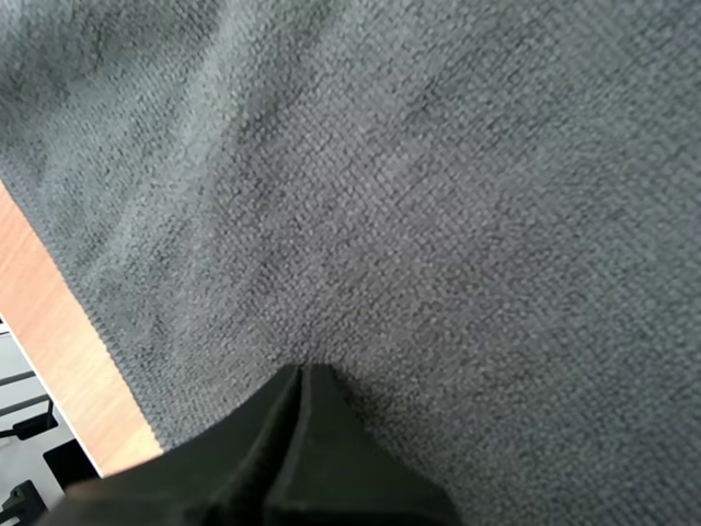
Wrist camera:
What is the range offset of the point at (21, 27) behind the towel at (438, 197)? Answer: Approximately 5.0 centimetres
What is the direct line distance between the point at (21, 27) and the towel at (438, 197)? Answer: Approximately 16.3 centimetres
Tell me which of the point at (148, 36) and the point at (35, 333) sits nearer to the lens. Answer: The point at (148, 36)
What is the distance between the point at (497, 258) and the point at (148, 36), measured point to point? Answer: Approximately 12.5 centimetres
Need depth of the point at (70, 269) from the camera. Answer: Approximately 15.5 centimetres
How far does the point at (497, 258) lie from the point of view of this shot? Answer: Approximately 9.7 centimetres
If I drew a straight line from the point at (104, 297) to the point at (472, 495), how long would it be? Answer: Approximately 13.5 centimetres
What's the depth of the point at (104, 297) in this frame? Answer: Approximately 15.0 centimetres
